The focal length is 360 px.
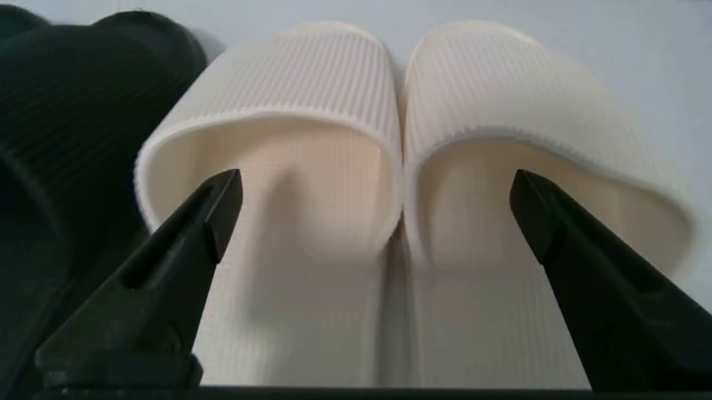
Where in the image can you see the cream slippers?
(334, 122)

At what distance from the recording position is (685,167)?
17.7cm
